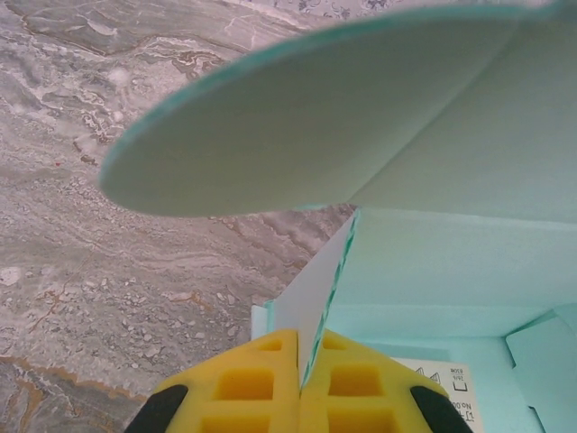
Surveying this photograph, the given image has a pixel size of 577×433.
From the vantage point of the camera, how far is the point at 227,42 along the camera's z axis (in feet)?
1.087

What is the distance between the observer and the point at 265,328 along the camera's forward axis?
6.99 inches

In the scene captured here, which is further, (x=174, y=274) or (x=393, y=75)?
(x=174, y=274)

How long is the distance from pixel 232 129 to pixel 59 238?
0.605 feet

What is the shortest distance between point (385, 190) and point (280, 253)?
143 millimetres

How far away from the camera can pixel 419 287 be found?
13.1 centimetres

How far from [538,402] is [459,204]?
0.512 ft

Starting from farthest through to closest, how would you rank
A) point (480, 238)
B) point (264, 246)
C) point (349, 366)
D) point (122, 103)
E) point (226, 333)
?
point (122, 103) → point (264, 246) → point (226, 333) → point (480, 238) → point (349, 366)

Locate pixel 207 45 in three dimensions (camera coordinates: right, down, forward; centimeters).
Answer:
(-7.8, -15.7, 32.3)

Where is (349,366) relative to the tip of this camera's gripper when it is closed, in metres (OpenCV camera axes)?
(0.010, -0.005, -0.023)

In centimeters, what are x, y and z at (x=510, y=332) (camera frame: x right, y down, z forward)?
(12.1, 6.4, 19.4)

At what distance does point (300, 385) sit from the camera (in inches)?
2.48

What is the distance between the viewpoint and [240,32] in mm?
346

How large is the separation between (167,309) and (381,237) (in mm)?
129

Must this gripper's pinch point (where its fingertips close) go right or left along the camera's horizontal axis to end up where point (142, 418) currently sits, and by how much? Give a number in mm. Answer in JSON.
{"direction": "left", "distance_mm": 25}

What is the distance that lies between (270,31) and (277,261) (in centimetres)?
26.3

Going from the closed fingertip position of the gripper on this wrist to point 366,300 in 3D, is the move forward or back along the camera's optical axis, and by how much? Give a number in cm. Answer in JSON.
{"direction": "forward", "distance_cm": 4.7}

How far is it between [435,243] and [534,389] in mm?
138

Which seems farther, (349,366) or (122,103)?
(122,103)

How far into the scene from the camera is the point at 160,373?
16.3 cm

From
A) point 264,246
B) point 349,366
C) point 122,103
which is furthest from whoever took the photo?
point 122,103

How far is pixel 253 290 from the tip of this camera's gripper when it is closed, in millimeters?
104

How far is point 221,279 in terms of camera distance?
0.640 feet

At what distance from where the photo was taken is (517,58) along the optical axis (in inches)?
1.79

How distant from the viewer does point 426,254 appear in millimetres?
106

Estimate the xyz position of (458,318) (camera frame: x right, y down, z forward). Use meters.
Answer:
(0.079, 0.048, 0.167)

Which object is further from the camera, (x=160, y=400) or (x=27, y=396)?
(x=27, y=396)
